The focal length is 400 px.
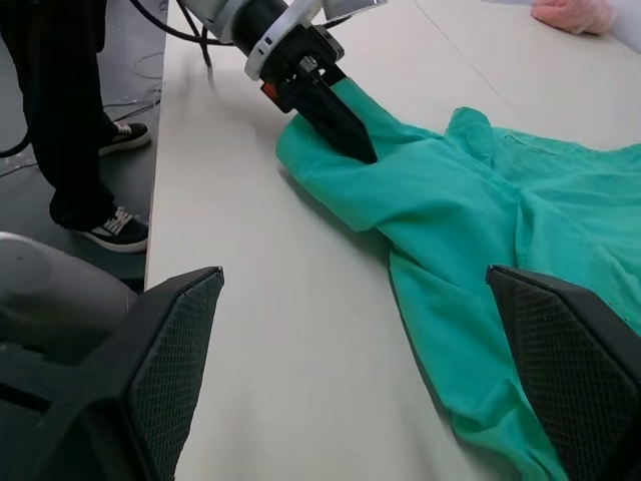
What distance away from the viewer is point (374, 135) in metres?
0.284

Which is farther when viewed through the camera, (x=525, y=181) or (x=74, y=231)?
(x=74, y=231)

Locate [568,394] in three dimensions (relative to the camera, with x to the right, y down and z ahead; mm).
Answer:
(45, 28, 71)

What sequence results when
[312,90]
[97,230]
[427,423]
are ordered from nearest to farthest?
[427,423]
[312,90]
[97,230]

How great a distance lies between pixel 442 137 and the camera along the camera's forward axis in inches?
13.20

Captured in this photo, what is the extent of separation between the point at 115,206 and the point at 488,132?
99.8 cm

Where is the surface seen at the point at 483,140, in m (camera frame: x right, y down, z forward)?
(0.151, -0.091, 0.360)

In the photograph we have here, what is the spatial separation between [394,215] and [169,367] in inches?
7.44

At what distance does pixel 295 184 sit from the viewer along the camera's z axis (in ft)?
0.928

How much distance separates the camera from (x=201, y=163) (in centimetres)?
28.4

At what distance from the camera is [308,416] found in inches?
7.17

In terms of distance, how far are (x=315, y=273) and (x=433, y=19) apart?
515 mm

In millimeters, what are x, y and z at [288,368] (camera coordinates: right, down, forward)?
(-14, 63, 196)

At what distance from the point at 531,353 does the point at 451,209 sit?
0.162 meters

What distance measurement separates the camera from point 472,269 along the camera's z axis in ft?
0.754

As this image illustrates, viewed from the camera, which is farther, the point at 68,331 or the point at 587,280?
the point at 68,331

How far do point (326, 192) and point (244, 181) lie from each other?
0.060m

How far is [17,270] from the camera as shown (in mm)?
321

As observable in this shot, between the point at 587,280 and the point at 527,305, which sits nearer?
the point at 527,305

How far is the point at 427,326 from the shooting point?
0.218 m

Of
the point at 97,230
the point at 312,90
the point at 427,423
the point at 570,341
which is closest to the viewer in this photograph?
the point at 570,341

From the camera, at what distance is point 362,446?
0.583 feet
